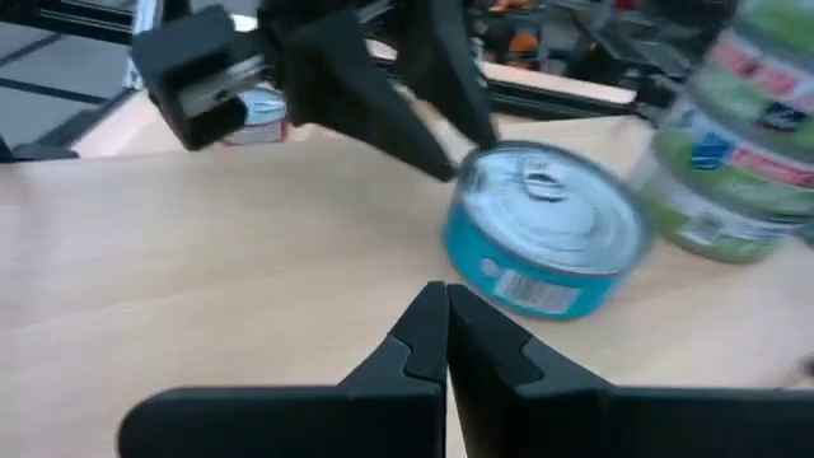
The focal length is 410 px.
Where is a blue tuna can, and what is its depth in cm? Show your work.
Location: (550, 235)
Edges: (456, 191), (627, 272)
Size in the image = sqrt((627 - 456)**2 + (272 - 191)**2) = 189 px
Physical size ~ 7.1 cm
Distance = focal length * physical size / size in the image = 410 * 7.1 / 189 = 15.4 cm
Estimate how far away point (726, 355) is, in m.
0.17
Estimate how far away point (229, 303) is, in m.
0.15
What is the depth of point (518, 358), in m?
0.07
